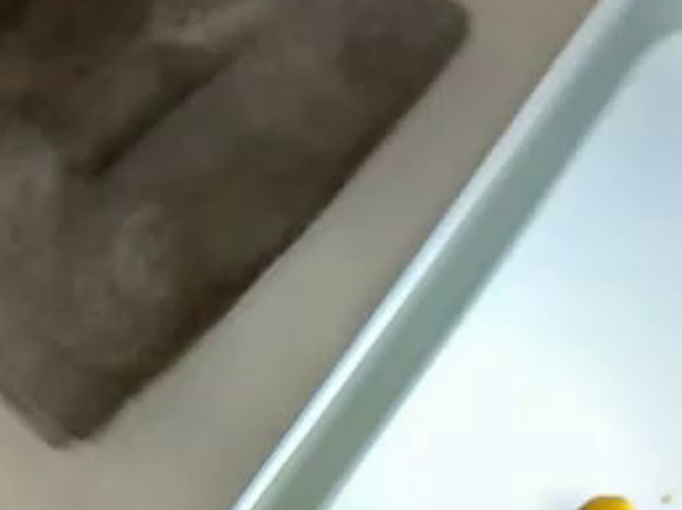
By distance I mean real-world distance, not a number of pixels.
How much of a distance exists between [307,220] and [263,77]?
42mm

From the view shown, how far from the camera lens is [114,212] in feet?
0.812

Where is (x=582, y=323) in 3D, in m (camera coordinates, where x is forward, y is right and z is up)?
(0.249, 0.064, -0.018)

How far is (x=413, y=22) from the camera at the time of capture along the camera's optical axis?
26.4 cm

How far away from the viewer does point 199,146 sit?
0.254m

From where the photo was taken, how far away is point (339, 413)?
22.4 centimetres

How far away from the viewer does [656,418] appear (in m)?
0.243

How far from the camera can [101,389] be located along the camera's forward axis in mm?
239

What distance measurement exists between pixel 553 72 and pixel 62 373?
14.7 cm

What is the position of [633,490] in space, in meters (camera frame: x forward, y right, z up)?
(0.238, 0.076, -0.060)

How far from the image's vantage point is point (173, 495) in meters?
0.239

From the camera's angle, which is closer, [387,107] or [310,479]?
[310,479]

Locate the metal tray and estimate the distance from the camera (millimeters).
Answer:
[371,424], 239 millimeters

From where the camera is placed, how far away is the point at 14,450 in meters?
0.242

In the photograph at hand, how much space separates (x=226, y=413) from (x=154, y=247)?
0.154 ft

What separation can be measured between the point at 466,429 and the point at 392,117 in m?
0.086

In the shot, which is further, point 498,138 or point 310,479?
point 498,138
